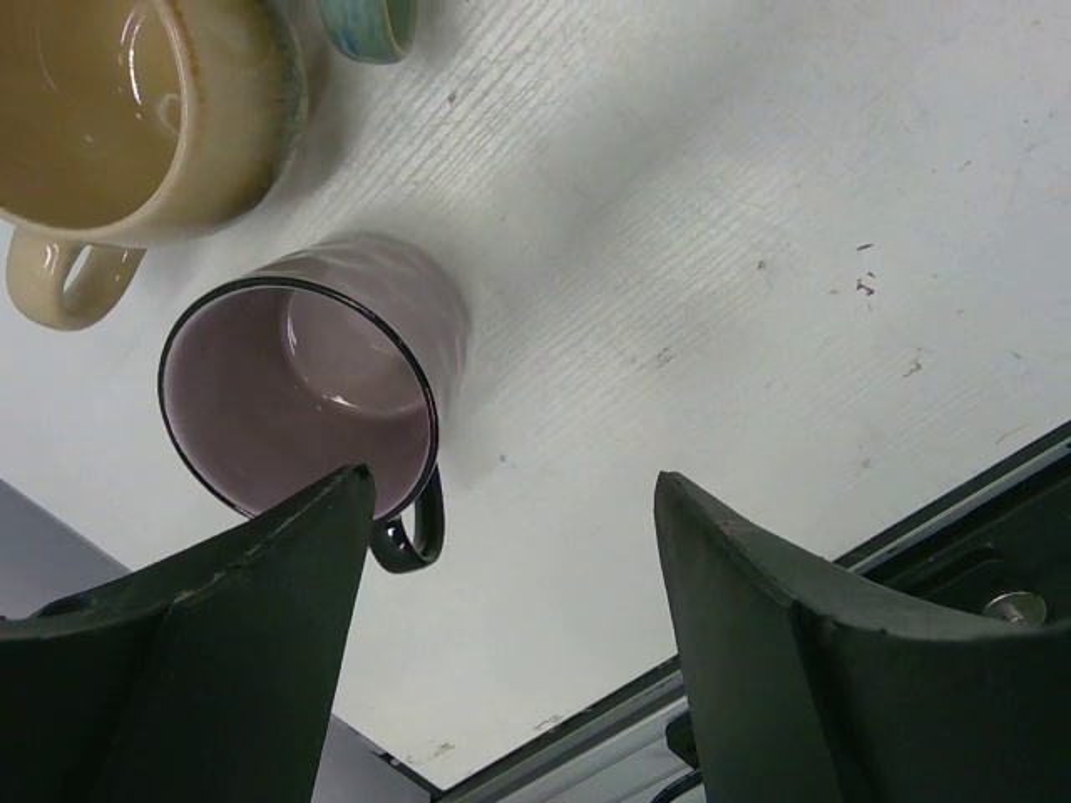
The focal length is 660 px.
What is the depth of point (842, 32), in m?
0.221
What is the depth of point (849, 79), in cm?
22.7
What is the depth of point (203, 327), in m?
0.199
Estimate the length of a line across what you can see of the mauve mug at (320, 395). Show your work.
Physical size ≈ 8.6 cm
Edge pixels: (159, 374), (442, 411)
Size in the image = √((442 - 159)² + (411 - 374)²) = 285 px
